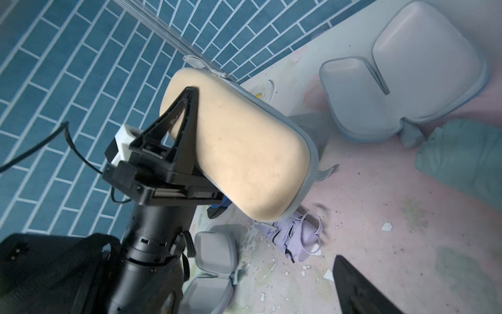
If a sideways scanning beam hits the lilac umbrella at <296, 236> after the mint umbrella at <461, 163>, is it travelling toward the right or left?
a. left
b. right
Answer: a
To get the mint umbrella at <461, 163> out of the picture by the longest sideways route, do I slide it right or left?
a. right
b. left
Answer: b
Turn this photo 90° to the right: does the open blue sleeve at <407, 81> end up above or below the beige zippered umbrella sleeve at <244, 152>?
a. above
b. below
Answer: b
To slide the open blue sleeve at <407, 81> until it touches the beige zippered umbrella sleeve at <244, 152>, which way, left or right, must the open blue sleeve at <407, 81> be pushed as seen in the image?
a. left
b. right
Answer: a
